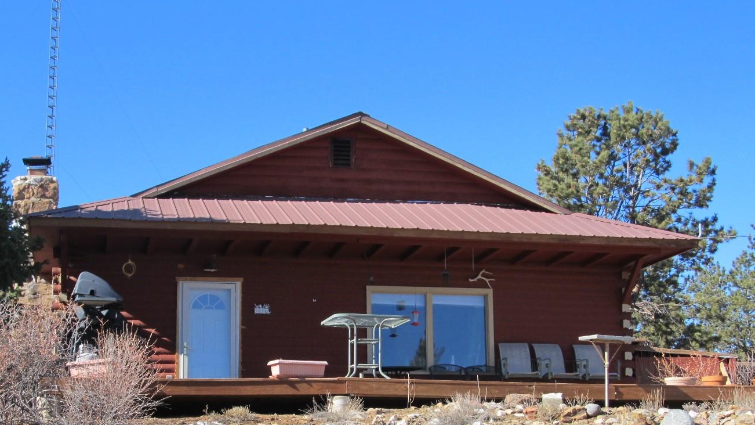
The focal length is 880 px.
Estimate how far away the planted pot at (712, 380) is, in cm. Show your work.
Edges: (700, 380), (728, 379)
Actual span ≈ 38.7 cm
Apparent span = sqrt((728 - 700)^2 + (380 - 379)^2) = 28 px
Distance from the camera = focal length * actual span / apparent span = 880 * 38.7 / 28 = 1216.3 cm
